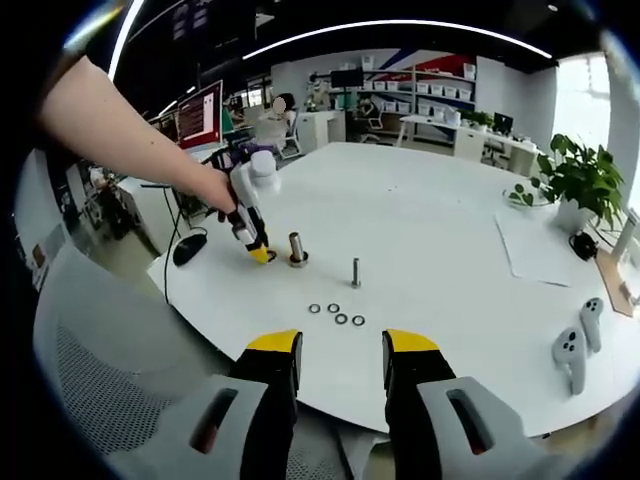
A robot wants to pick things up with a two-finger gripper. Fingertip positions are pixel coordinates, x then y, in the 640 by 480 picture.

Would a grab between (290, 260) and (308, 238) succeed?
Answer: Yes

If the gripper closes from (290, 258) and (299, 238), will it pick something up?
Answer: Yes

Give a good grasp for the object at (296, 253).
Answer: [[284, 257], [308, 239]]

